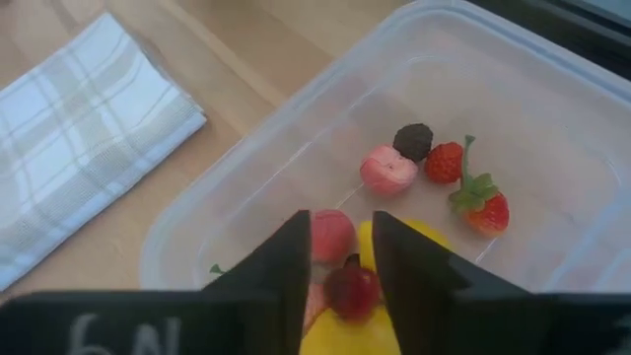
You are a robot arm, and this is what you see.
[request] Suppose a robot must pull the cloth @ (97,117), not push it, so it ends up further off-centre in the image. Which side of the cloth @ (97,117) should the gripper hold, left or right?
[reply] Left.
[request] Which image half, right or left, should the arm drop a lid in so it shares a side with the part of the cloth @ (97,117)?
[reply] Left.
